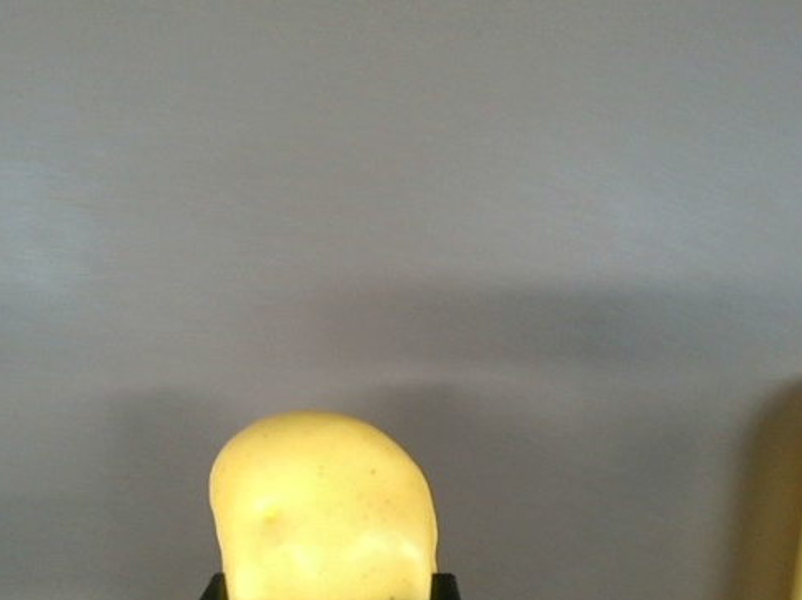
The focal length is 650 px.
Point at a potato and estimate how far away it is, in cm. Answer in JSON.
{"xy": [320, 501], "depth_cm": 13.3}
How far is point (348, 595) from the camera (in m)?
0.132
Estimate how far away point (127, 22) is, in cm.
21.4
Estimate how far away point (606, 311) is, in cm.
24.4
